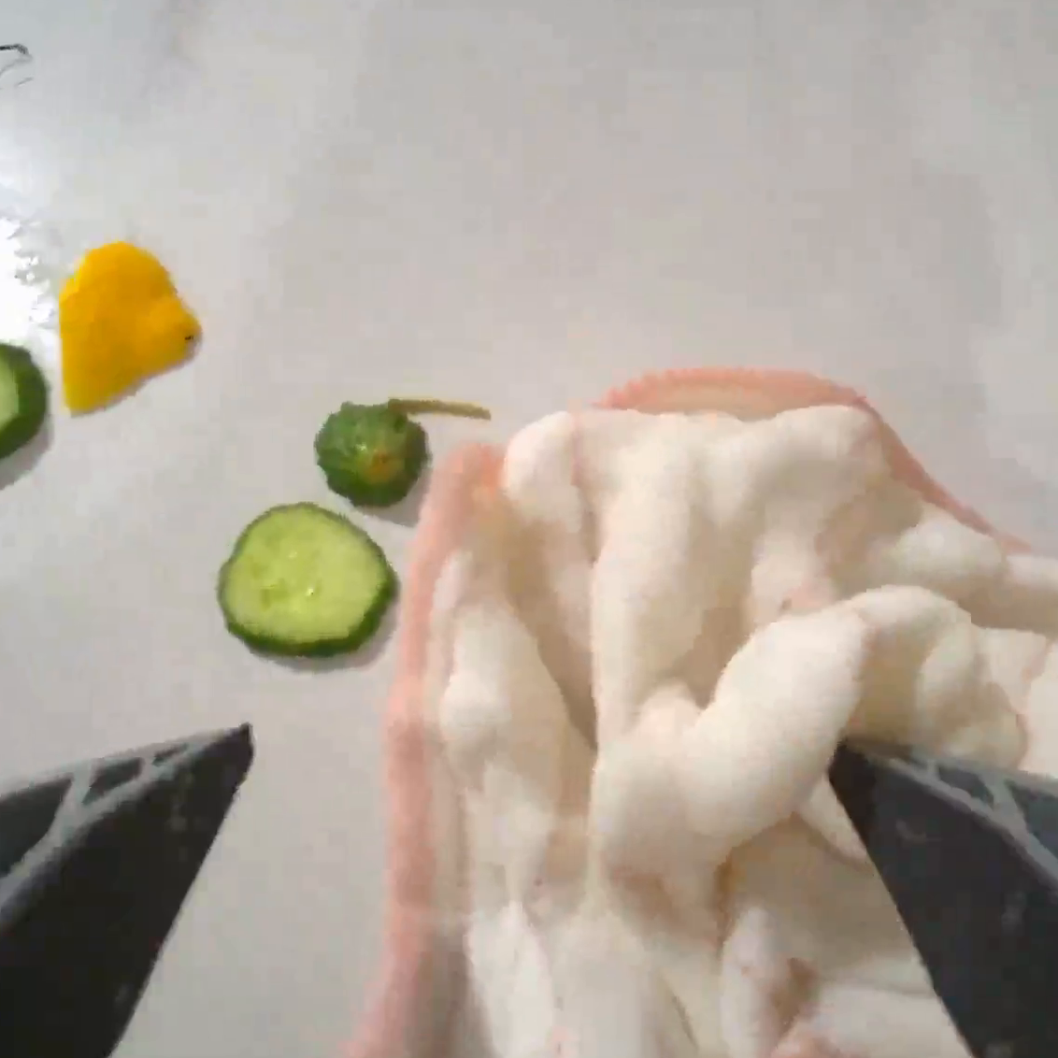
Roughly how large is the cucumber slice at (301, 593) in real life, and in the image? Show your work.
Actual size: about 2.7 cm
Endpoints: (269, 653), (343, 518)
Apparent size = sqrt((343 - 269)^2 + (653 - 518)^2) = 154 px
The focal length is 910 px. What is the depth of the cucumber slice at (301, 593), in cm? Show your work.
Depth = focal length * actual size / apparent size = 910 * 2.7 / 154 = 16.0 cm
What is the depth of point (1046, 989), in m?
0.071
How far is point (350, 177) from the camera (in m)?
0.205
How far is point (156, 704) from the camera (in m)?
0.151
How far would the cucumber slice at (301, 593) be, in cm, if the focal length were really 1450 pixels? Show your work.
Depth = focal length * actual size / apparent size = 1450 * 2.7 / 154 = 25.4 cm
